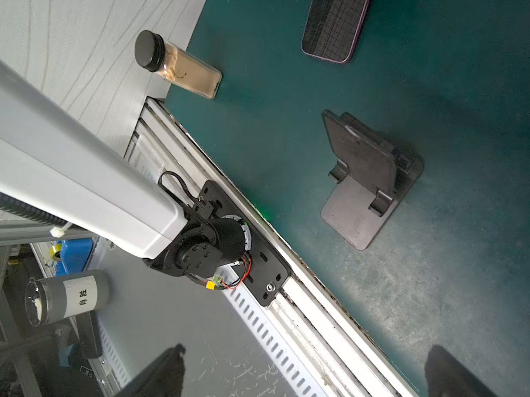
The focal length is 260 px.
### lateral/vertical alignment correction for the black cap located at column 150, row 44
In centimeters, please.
19.0 cm left, 12.0 cm up

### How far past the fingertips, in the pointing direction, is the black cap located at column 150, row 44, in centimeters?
31.3 cm

